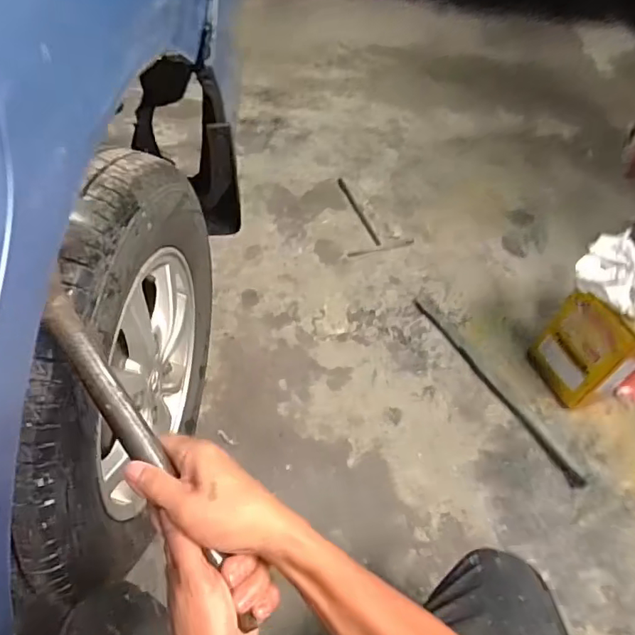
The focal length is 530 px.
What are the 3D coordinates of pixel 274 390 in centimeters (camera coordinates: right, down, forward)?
(-10.1, 16.9, 115.5)

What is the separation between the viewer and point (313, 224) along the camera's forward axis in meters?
1.549

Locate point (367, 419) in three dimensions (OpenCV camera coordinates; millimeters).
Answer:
(105, 228, 1130)

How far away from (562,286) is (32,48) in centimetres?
141.3

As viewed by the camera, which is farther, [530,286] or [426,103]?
[426,103]

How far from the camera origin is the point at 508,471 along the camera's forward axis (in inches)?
42.71

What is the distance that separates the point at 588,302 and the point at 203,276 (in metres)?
0.753

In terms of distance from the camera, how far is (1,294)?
30.0 cm

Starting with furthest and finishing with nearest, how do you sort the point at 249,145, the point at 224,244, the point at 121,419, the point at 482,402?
the point at 249,145 > the point at 224,244 > the point at 482,402 > the point at 121,419

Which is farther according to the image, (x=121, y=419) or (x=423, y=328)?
(x=423, y=328)

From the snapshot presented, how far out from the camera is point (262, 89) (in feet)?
6.980

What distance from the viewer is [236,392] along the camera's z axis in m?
1.151

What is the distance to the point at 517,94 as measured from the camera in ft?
6.491

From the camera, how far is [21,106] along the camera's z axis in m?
0.302

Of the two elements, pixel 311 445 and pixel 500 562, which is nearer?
pixel 500 562

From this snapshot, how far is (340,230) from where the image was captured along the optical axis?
1544 millimetres

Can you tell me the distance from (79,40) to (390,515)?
0.906m

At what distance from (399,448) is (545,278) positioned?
2.389 ft

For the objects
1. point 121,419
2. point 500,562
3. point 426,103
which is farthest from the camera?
point 426,103

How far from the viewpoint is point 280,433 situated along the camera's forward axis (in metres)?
1.056

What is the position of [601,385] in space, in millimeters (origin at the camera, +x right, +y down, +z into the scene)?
(583, 151, 1133)

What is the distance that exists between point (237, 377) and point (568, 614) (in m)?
0.784

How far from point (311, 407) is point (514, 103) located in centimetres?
141.6
